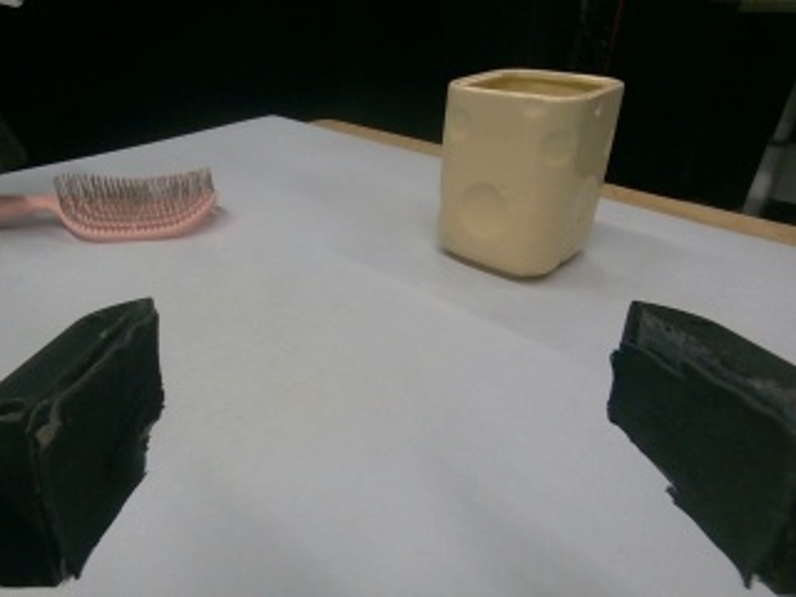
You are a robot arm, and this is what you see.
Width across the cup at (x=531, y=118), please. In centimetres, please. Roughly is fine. 9 centimetres.
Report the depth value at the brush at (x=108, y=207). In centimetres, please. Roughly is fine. 42 centimetres.
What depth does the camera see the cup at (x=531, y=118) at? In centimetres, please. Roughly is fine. 28 centimetres.
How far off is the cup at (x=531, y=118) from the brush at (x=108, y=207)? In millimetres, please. 309 millimetres.
